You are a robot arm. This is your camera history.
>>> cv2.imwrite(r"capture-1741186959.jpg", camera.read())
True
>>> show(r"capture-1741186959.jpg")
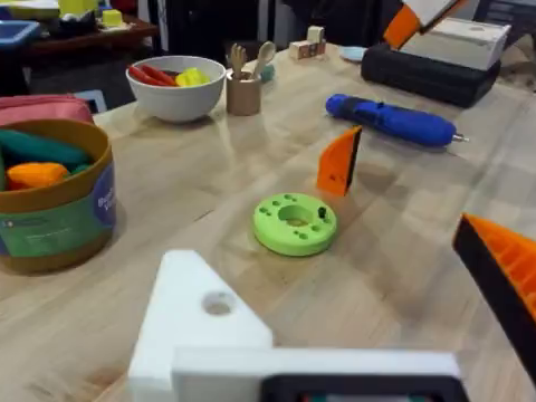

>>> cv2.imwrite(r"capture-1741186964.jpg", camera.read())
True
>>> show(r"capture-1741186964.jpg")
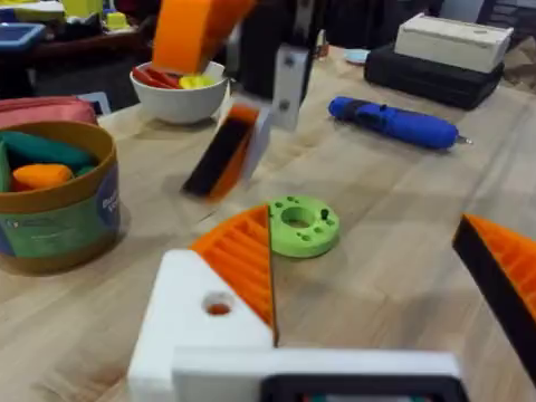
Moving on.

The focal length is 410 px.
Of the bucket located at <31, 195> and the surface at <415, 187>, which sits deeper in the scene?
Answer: The surface at <415, 187>.
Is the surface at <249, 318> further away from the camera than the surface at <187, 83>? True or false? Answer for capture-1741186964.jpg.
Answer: False.
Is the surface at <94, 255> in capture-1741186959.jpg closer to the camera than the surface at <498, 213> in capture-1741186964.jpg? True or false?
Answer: True.
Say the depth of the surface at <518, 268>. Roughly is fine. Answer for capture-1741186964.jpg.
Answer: About 0.16 m.
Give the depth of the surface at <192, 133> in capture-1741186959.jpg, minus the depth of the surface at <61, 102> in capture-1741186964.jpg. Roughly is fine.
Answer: 0.11 m.
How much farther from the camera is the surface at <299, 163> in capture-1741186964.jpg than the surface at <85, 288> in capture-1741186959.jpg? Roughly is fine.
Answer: 0.20 m.
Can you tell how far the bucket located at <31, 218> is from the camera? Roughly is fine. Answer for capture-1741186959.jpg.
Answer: About 0.33 m.
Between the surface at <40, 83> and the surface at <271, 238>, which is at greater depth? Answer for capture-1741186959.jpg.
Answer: The surface at <40, 83>.
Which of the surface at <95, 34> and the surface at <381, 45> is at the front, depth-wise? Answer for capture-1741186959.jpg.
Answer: The surface at <381, 45>.
